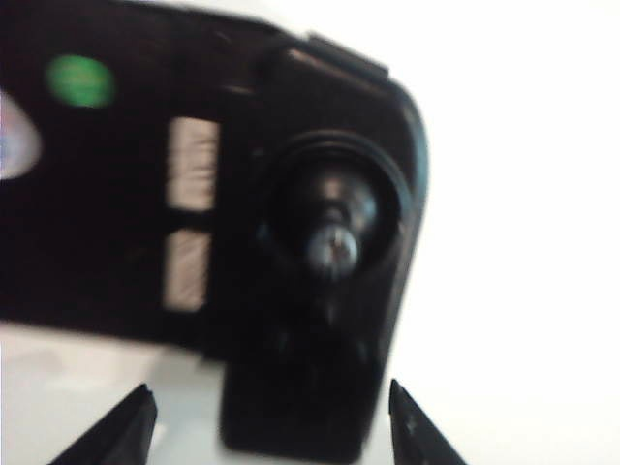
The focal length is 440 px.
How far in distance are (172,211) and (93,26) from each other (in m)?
0.04

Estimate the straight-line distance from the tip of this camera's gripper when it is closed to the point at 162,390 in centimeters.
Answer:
7.7

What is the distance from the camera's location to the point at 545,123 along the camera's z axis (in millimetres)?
117

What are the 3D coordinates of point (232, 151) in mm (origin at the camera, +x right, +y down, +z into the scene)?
(-19, -18, 98)

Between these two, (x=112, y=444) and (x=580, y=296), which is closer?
(x=112, y=444)

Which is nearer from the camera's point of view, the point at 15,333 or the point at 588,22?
the point at 588,22

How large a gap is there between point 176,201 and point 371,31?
6.4cm

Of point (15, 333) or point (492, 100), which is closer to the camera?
point (492, 100)

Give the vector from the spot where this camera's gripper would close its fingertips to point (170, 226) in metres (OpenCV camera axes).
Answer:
(-0.026, -0.038, 0.011)

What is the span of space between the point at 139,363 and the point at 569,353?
0.468 feet

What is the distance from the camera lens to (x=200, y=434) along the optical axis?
16.2cm

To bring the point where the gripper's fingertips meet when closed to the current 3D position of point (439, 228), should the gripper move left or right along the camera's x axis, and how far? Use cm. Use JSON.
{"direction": "right", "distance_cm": 4.5}

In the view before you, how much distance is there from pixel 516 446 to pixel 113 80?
170 mm

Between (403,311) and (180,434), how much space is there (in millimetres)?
94

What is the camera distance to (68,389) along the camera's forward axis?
6.14 inches

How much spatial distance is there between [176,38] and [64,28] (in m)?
0.02

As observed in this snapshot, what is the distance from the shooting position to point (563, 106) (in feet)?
0.38

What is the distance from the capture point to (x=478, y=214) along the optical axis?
0.13m

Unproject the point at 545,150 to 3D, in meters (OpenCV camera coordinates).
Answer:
(0.062, -0.022, 0.120)

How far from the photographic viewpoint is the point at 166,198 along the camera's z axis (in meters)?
0.10

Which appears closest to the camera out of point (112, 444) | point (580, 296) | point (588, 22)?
point (112, 444)

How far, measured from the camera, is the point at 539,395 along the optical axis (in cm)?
15.0

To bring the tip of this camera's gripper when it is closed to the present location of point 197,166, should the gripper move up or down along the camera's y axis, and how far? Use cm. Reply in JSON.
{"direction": "up", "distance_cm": 5.2}

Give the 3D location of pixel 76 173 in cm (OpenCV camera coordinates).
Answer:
(-5.6, -1.3, 10.3)

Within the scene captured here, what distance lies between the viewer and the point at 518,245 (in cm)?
13.0

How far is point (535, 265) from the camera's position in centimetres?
13.2

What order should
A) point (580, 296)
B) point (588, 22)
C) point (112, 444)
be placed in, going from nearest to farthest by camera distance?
1. point (112, 444)
2. point (588, 22)
3. point (580, 296)
